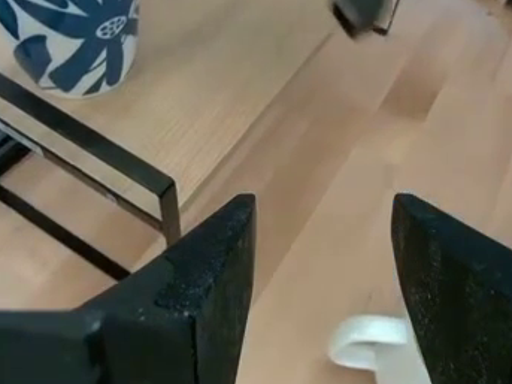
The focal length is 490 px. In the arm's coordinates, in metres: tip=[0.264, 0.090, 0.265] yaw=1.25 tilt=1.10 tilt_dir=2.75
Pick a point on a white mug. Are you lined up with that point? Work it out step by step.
White mug: pixel (387, 353)
Going straight down, the gripper lands: below the image
Error right in the image ≈ 0.090 m
Error up in the image ≈ 0.043 m
Image right, in the arm's axes = (cos(yaw), sin(yaw)) = (cos(1.25), sin(1.25)) = (0.315, 0.949)
Image up, in the arm's axes = (-sin(yaw), cos(yaw)) = (-0.949, 0.315)
Move = error right · image right + error up · image up = 0.090 · (0.315, 0.949) + 0.043 · (-0.949, 0.315) = (-0.012, 0.099) m
New position = tip + move = (0.264, 0.090) + (-0.012, 0.099) = (0.252, 0.189) m
Length of the move = √((-0.012)² + 0.099²) = 0.100 m
Lined up (within 0.02 m)? 0.100 ≥ 0.02, so no
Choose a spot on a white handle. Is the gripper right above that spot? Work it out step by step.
White handle: pixel (367, 330)
Going straight down, the gripper lands: below the image
Error right in the image ≈ 0.071 m
Error up in the image ≈ 0.047 m
Image right, in the arm's axes = (cos(yaw), sin(yaw)) = (cos(1.25), sin(1.25)) = (0.315, 0.949)
Image up, in the arm's axes = (-sin(yaw), cos(yaw)) = (-0.949, 0.315)
Move = error right · image right + error up · image up = 0.071 · (0.315, 0.949) + 0.047 · (-0.949, 0.315) = (-0.022, 0.082) m
New position = tip + move = (0.264, 0.090) + (-0.022, 0.082) = (0.242, 0.172) m
Length of the move = √((-0.022)² + 0.082²) = 0.085 m
Lined up (within 0.02 m)? 0.085 ≥ 0.02, so no
